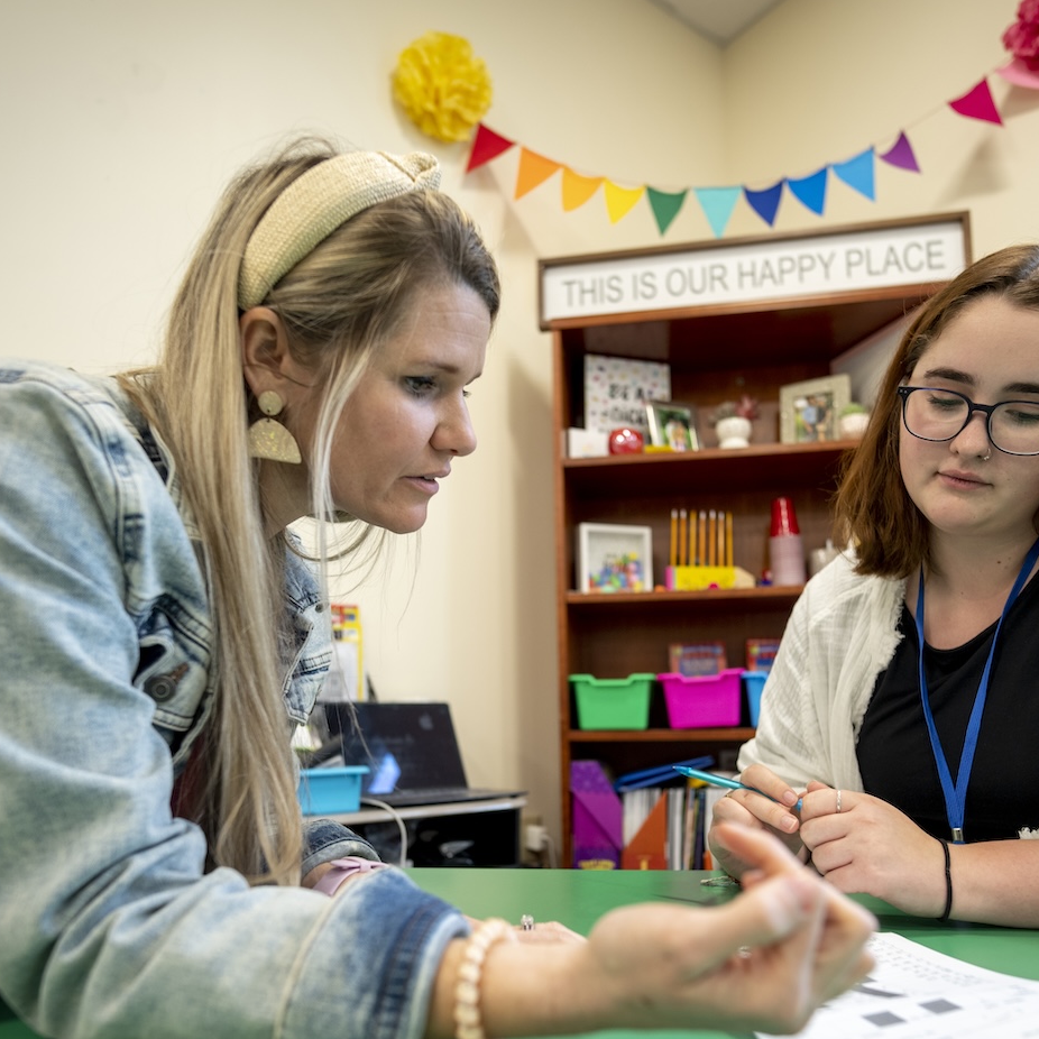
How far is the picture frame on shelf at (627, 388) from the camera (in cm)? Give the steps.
Edge pixels: (584, 393), (670, 393)
Actual size ≈ 24.0 cm
Size in pixels = 670 - 584 = 86 px
Focal length ≈ 1020 px
Distance from the camera = focal length × actual size / size in pixels = 1020 × 24.0 / 86 = 284.7 cm
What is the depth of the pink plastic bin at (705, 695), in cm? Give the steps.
Edge pixels: (664, 698), (740, 698)
Actual size ≈ 19.4 cm
Size in pixels = 740 - 664 = 76 px
Distance from the camera = focal length × actual size / size in pixels = 1020 × 19.4 / 76 = 260.4 cm
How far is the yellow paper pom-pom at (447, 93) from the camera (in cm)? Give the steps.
Edge pixels: (443, 32), (443, 142)
Actual size ≈ 29.3 cm
Size in pixels = 142 - 32 = 110 px
Distance from the camera = focal length × actual size / size in pixels = 1020 × 29.3 / 110 = 271.7 cm
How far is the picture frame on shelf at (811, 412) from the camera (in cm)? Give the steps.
Edge pixels: (779, 402), (851, 402)
Actual size ≈ 19.6 cm
Size in pixels = 851 - 779 = 72 px
Distance from the camera = focal length × actual size / size in pixels = 1020 × 19.6 / 72 = 277.7 cm
